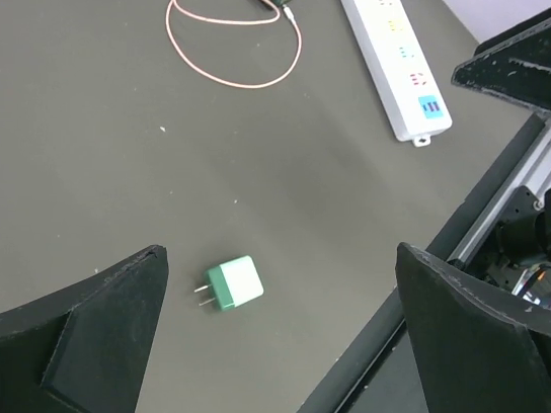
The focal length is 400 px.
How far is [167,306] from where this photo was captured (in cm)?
36.5

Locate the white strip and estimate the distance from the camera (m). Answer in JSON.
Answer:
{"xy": [384, 40], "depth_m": 0.522}

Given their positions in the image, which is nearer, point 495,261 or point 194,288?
point 194,288

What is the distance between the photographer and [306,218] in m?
0.44

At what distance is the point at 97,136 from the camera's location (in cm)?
38.5

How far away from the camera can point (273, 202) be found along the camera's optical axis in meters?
0.43

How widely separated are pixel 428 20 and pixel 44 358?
68.7cm

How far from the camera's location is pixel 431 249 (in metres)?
0.50

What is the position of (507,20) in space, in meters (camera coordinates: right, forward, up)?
(0.379, 0.634, 0.303)

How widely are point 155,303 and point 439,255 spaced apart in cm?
45.0

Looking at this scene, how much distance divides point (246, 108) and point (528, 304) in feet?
1.31

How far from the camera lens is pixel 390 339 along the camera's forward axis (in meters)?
0.45

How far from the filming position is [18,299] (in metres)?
0.33

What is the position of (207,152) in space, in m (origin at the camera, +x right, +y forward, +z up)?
(-0.073, 0.421, 0.058)

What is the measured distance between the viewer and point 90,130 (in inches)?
15.14

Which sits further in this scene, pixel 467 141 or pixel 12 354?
pixel 467 141

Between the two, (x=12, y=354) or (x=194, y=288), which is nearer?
(x=12, y=354)

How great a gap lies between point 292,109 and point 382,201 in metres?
0.16
